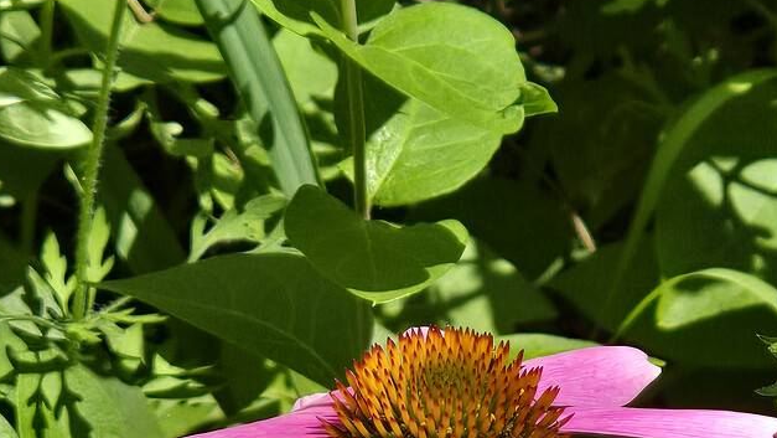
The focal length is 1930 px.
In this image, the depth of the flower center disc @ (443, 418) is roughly 269mm.
